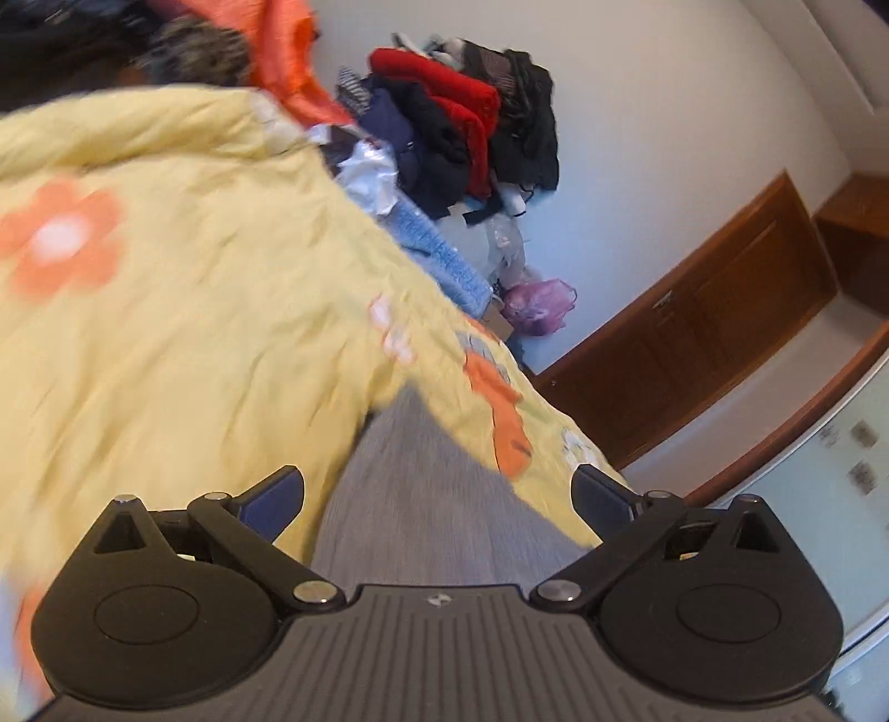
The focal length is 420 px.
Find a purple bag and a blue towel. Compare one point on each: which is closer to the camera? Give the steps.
Purple bag: pixel (539, 306), depth ≈ 184.6 cm
Blue towel: pixel (439, 250), depth ≈ 64.8 cm
Comparison: 64.8 < 184.6
Answer: blue towel
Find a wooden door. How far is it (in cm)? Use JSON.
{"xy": [695, 334], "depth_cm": 204.0}
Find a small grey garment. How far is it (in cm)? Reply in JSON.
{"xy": [423, 489], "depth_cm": 25.0}
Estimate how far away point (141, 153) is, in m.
0.217
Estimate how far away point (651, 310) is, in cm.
203.7
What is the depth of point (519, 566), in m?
0.271
